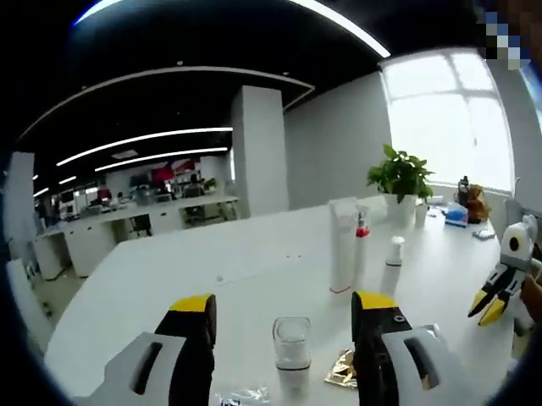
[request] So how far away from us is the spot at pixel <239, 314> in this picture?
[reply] I'd say 0.27m.
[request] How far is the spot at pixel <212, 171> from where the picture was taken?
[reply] Approximately 4.31m.
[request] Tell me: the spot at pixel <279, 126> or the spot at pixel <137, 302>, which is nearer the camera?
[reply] Should be the spot at pixel <137, 302>.
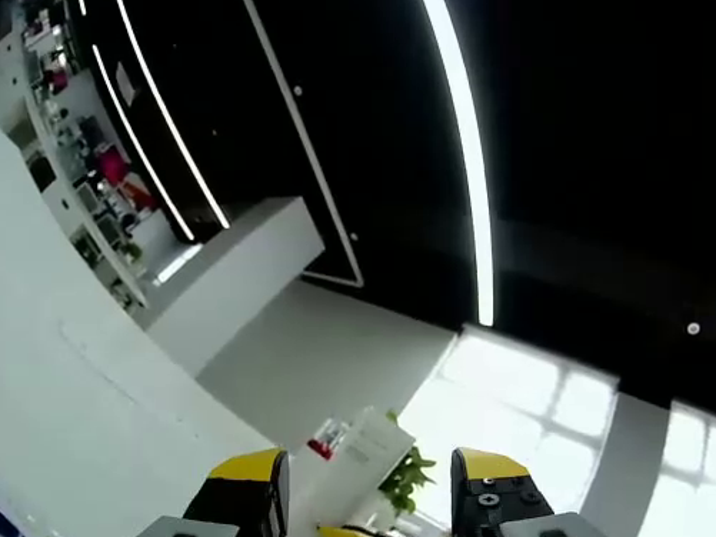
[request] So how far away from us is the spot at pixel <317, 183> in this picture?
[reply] I'd say 2.93m.
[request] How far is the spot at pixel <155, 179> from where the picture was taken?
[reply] Approximately 3.92m.
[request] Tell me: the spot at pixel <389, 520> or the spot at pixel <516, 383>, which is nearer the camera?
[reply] Should be the spot at pixel <389, 520>.
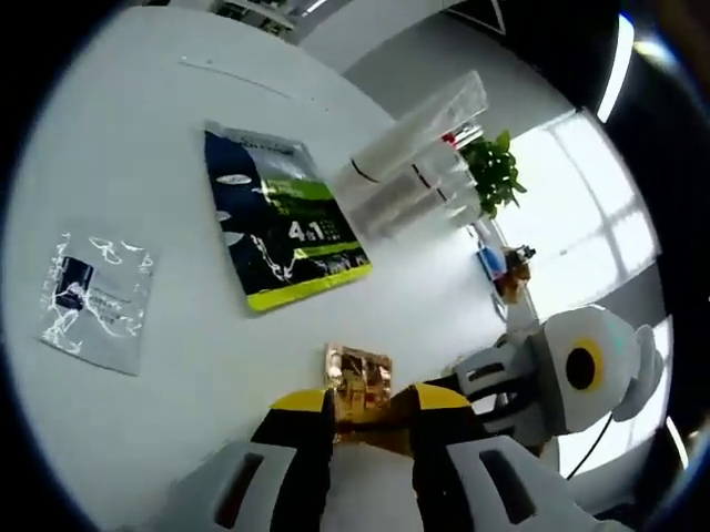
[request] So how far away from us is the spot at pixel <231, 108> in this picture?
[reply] I'd say 0.16m.
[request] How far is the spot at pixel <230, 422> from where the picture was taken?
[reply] Approximately 0.08m.
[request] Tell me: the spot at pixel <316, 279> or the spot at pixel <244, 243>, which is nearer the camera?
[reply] Should be the spot at pixel <244, 243>.
